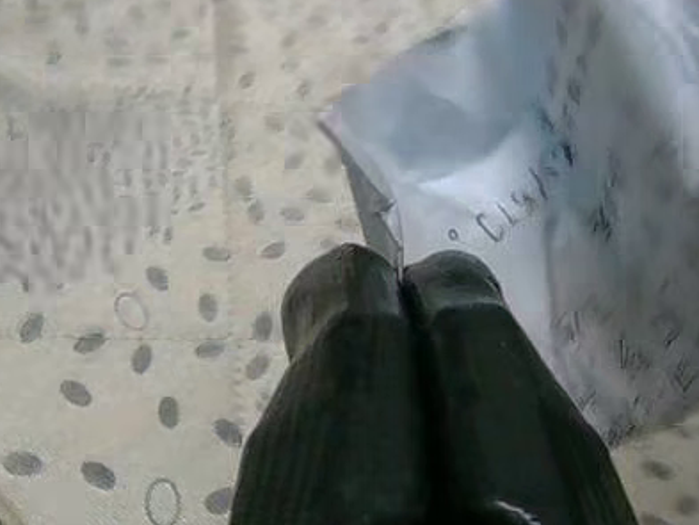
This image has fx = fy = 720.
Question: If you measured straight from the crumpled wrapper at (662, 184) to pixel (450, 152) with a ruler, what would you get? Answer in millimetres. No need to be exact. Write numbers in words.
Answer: Forty-three millimetres.

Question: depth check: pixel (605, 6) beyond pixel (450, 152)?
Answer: No.

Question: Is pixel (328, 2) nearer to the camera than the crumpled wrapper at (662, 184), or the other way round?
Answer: The crumpled wrapper at (662, 184).

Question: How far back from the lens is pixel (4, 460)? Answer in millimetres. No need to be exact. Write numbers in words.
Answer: One hundred sixty-six millimetres.

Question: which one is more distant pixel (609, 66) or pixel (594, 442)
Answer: Pixel (609, 66).

